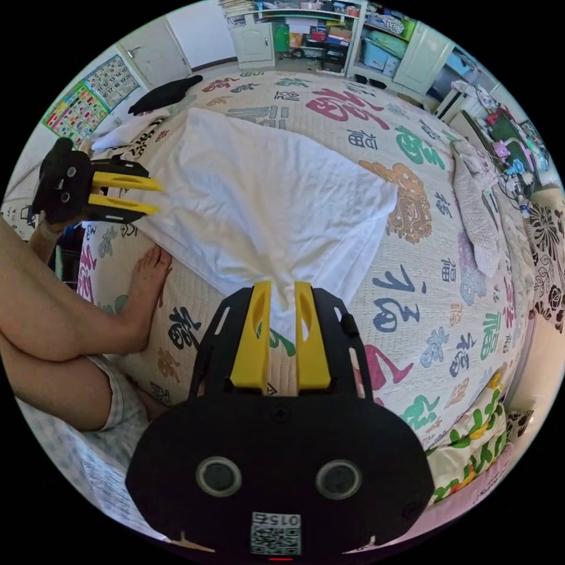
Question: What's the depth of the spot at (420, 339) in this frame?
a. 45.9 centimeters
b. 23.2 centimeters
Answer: b.

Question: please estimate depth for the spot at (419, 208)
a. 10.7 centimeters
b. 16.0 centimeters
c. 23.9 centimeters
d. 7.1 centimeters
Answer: c.

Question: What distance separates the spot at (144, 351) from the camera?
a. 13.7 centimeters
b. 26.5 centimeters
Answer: b.

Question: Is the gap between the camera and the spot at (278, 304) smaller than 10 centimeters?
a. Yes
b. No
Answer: b.

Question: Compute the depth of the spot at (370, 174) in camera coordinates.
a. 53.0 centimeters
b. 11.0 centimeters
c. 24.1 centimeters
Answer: c.

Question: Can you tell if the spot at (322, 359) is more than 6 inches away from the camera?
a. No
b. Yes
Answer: a.

